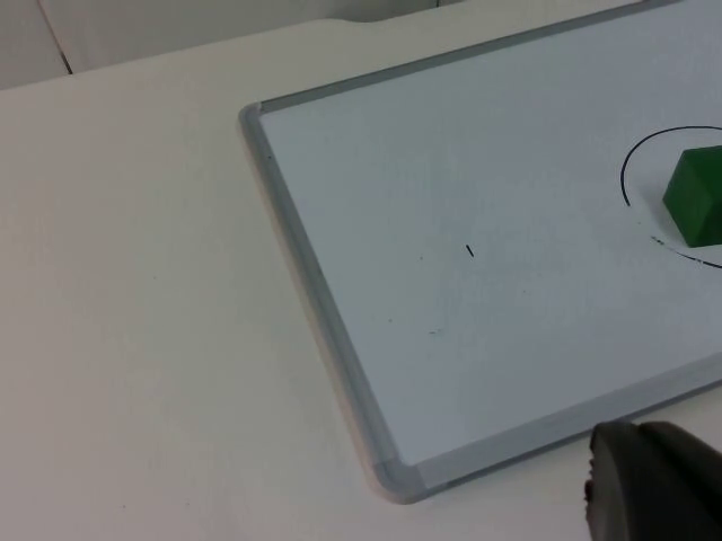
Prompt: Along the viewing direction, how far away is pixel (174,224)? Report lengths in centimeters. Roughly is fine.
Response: About 55 centimeters from the camera.

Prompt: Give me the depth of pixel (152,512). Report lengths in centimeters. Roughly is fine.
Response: That's 40 centimeters.

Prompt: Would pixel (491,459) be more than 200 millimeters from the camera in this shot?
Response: yes

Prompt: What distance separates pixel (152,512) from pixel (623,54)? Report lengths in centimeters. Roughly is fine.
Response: roughly 56 centimeters

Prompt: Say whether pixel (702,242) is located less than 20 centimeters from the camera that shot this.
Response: no

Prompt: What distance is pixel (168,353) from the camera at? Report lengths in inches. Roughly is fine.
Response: 19 inches or so.

